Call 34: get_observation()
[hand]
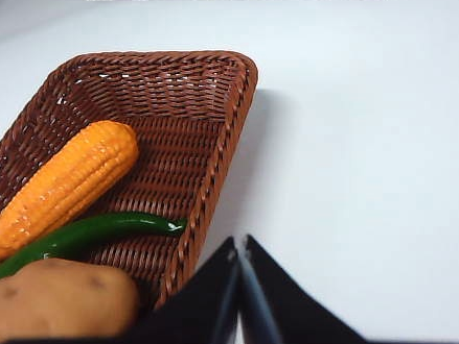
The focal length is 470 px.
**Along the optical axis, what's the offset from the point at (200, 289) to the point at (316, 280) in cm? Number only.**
22.4

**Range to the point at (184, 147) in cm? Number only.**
41.5

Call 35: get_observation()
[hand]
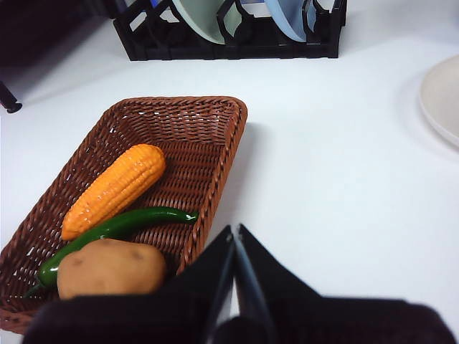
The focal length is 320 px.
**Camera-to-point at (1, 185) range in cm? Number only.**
47.7

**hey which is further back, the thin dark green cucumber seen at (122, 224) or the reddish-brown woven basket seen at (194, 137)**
reddish-brown woven basket

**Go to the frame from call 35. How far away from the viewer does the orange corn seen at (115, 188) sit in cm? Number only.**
35.3

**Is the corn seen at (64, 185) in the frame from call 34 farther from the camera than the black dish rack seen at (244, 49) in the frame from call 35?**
no

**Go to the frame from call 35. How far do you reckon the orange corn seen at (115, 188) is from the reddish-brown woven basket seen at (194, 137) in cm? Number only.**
12.9

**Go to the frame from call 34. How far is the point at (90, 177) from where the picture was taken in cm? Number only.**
36.2

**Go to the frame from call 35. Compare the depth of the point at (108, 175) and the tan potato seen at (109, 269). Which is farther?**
point at (108, 175)

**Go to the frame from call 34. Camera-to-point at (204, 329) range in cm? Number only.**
8.2

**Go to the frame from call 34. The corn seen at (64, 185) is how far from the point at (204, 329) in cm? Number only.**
29.8

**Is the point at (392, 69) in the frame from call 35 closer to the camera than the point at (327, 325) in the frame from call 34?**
no

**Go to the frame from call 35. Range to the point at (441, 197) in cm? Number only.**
32.8

